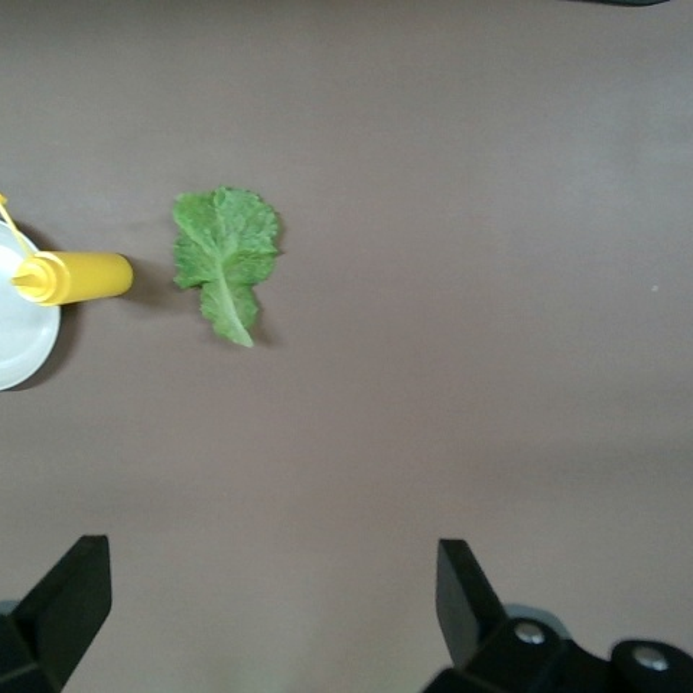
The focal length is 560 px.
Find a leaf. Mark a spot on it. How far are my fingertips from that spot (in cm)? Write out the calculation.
Where the fingertips would meet: pixel (278, 552), depth: about 16.4 cm
Leaf: pixel (223, 246), depth: about 58.4 cm
Forward = object depth - fingertip depth = 58.4 - 16.4 = 42.0 cm
Right of the fingertips: about -8.6 cm
Down from the fingertips: about -16.7 cm
Distance = sqrt(forward^2 + right^2 + down^2) = sqrt(42.0^2 + (-8.6)^2 + (-16.7)^2) = 46.0 cm
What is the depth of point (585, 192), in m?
0.56
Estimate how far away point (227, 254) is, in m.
0.58
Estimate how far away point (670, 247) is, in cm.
56.0
